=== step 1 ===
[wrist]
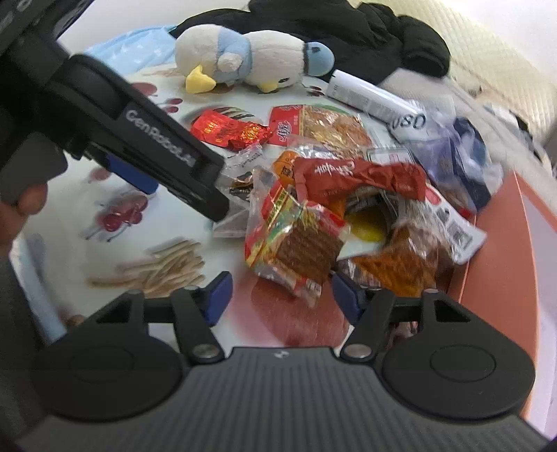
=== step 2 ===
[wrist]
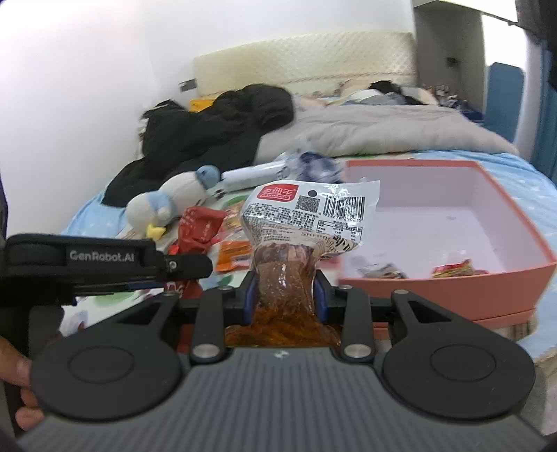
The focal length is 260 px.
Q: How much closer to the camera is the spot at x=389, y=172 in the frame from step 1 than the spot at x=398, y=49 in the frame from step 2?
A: 1.329 metres
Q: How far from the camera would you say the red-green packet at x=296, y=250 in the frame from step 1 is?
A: approximately 0.197 metres
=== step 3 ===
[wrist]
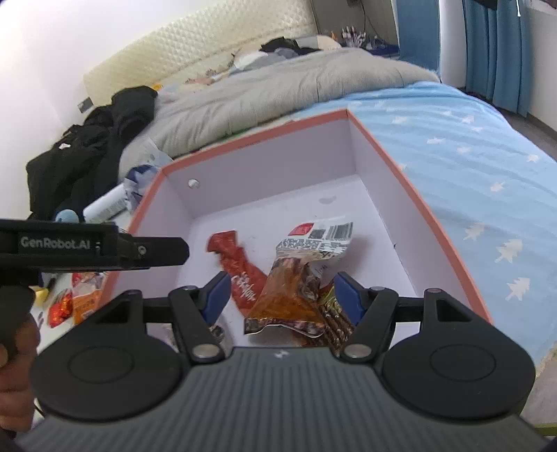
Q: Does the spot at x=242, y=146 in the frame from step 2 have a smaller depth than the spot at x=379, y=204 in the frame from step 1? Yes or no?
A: no
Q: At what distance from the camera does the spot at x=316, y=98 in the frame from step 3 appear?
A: approximately 0.634 metres
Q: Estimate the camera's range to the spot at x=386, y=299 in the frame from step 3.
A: approximately 0.084 metres
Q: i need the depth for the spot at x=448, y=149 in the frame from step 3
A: approximately 0.381 metres
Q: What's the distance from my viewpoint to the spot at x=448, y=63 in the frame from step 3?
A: approximately 1.430 metres
